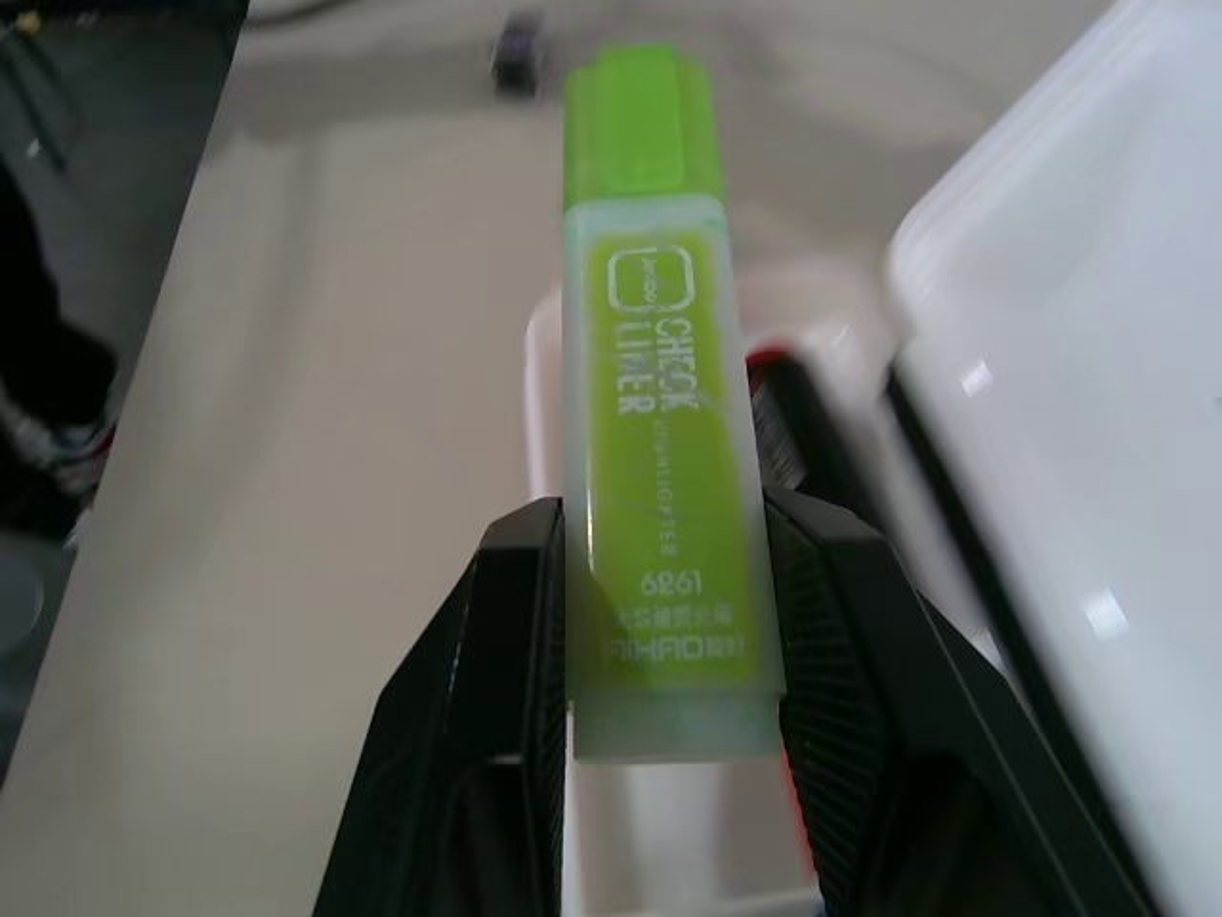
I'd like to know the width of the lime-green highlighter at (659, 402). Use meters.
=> approx. 0.024 meters
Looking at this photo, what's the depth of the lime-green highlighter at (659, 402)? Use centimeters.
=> approx. 9.5 centimeters
